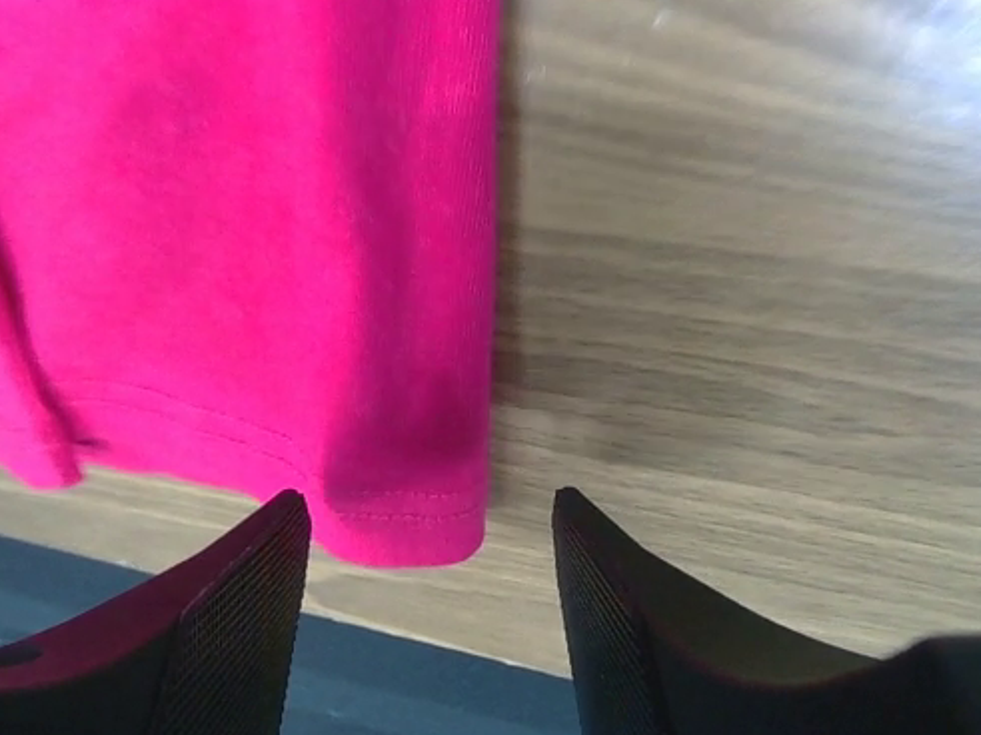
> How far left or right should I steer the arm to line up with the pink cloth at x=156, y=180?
Estimate: 4.6 centimeters to the left.
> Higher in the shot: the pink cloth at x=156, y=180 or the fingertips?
In the shot, the pink cloth at x=156, y=180 appears higher than the fingertips.
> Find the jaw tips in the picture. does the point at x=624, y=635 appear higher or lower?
In the picture, the point at x=624, y=635 appears lower than the jaw tips.
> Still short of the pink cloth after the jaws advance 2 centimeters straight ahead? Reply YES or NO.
YES
